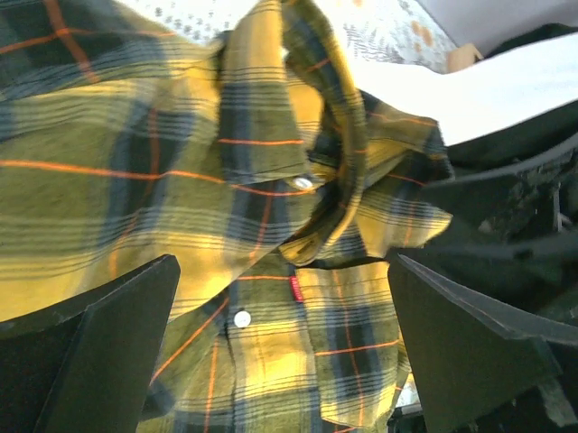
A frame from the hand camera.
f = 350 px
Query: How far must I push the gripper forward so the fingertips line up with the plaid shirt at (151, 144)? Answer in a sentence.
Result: Looking down the gripper's axis, the fingertips are behind the plaid shirt at (151, 144) by 2.6in.
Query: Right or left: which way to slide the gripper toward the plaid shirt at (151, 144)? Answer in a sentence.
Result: For alignment with the plaid shirt at (151, 144), the direction of travel is left.
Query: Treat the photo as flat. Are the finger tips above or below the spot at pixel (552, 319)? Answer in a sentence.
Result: In the photo, the finger tips are above the spot at pixel (552, 319).
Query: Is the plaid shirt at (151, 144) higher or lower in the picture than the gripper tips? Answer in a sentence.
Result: In the picture, the plaid shirt at (151, 144) appears higher than the gripper tips.
